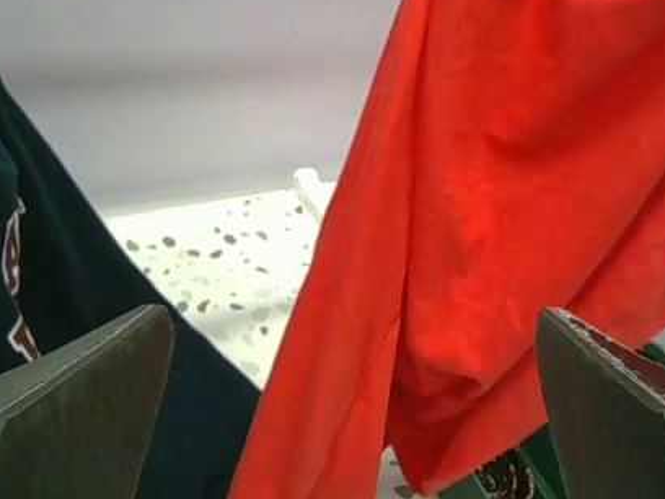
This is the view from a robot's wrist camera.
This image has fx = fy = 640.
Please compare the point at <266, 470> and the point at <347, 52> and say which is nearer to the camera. The point at <266, 470> is the nearer one.
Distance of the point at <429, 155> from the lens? 33.6 cm from the camera.
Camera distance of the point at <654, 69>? The point at <654, 69> sits about 27.5 cm away.
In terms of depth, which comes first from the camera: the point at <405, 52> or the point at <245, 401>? The point at <405, 52> is nearer.
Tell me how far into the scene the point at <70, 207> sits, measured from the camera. Close to 54.5 cm.
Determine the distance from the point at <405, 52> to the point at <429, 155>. Close to 5.7 cm.
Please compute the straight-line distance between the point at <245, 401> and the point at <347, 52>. Looks like 46.2 cm.
